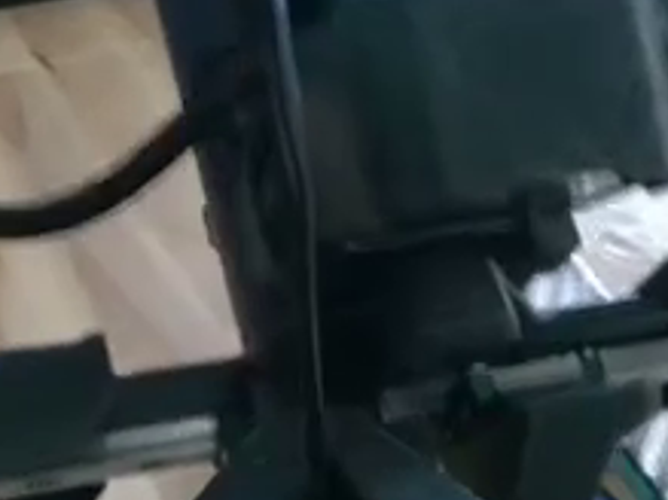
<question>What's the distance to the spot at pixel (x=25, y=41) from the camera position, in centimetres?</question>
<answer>~55.1 cm.</answer>
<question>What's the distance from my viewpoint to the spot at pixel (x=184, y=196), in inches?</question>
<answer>~16.4 in.</answer>
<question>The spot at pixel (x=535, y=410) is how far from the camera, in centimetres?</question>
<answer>~17.2 cm.</answer>
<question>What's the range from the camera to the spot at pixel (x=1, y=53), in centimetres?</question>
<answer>~53.5 cm.</answer>
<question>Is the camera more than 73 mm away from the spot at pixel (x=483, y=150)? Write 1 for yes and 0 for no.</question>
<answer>1</answer>
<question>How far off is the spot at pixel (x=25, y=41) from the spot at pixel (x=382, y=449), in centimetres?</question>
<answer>~51.1 cm.</answer>
